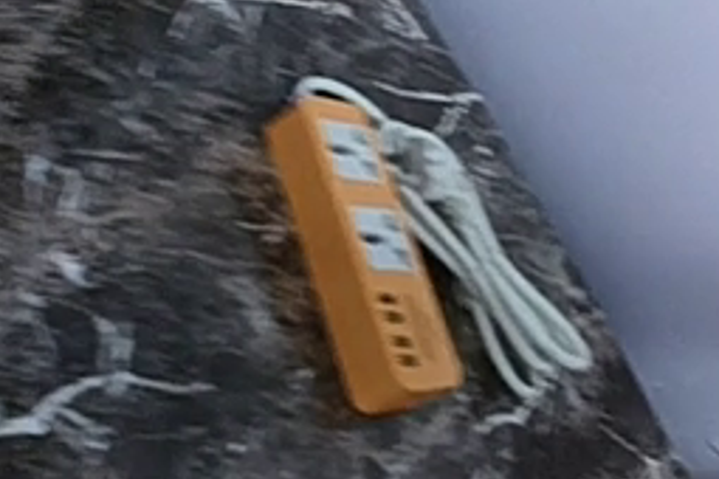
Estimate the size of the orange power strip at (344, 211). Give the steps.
Physical size ≈ 16.3 cm
Opposite edges: (304, 96), (413, 407)
Apparent size = √((413 − 304)² + (407 − 96)²) = 330 px
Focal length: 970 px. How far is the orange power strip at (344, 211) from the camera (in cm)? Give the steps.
Depth = focal length × physical size / apparent size = 970 × 16.3 / 330 = 47.9 cm
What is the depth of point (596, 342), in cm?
64.9
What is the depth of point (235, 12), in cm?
52.5
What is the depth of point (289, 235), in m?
0.473
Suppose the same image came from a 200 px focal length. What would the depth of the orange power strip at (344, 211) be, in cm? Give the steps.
Depth = focal length × physical size / apparent size = 200 × 16.3 / 330 = 9.9 cm
